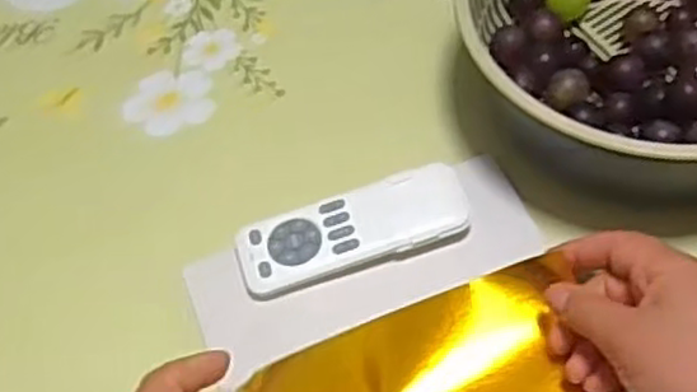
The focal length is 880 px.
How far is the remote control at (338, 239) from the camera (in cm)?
48.6
